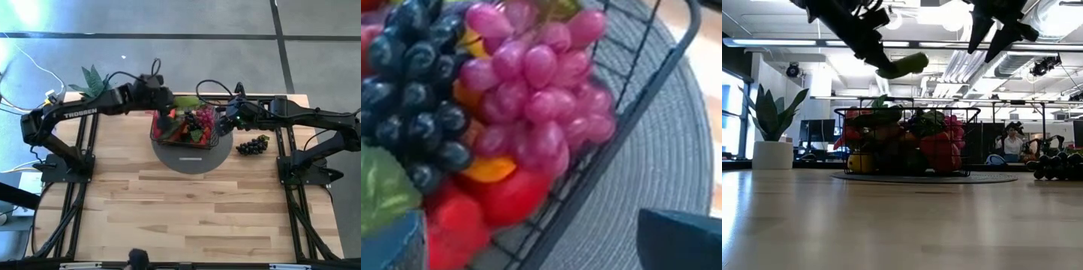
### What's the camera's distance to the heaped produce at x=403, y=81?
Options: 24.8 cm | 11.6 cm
24.8 cm

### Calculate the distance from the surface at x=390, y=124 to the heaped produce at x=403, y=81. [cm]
2.3 cm

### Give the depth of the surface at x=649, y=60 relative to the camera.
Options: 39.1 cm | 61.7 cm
39.1 cm

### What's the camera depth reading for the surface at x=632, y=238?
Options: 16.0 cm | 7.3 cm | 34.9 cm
34.9 cm

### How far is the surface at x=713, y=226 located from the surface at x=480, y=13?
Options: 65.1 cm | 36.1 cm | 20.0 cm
20.0 cm

